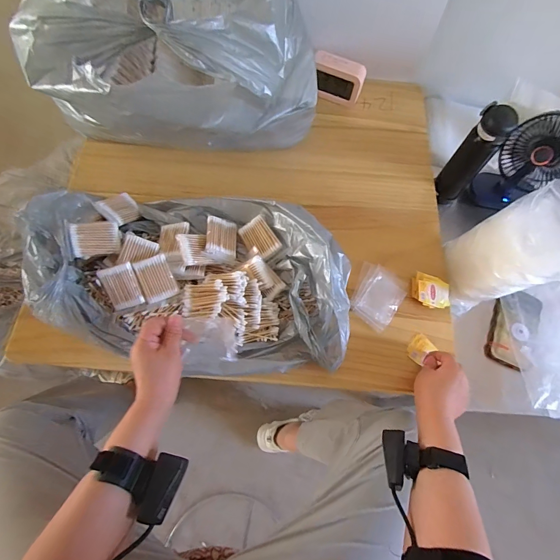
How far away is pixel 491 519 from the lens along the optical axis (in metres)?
0.969

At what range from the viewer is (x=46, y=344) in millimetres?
564

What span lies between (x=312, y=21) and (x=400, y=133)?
1.031 ft

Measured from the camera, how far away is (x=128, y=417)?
1.291 ft

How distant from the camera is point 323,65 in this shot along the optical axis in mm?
750

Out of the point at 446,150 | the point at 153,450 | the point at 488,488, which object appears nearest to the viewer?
the point at 153,450

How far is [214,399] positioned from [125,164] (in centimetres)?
66.7

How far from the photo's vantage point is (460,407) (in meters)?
0.495

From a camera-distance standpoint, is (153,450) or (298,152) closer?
(153,450)

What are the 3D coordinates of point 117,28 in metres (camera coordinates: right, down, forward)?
(-0.253, -0.387, 0.526)

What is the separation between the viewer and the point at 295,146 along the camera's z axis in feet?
2.485

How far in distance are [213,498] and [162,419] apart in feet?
2.136

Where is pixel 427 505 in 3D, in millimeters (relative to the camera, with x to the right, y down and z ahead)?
(173, 267, 380)

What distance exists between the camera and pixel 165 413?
16.23 inches

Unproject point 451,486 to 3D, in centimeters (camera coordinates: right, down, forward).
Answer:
(20.4, 24.8, 38.7)

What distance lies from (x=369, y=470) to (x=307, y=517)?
0.394ft

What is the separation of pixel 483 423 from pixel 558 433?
8.28 inches

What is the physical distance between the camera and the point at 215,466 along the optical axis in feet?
2.980

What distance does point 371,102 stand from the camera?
0.840 metres

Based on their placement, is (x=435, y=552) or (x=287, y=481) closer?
(x=435, y=552)

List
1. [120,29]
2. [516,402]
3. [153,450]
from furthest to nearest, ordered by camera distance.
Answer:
[516,402]
[120,29]
[153,450]

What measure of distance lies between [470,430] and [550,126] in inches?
34.49

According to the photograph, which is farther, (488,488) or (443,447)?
(488,488)
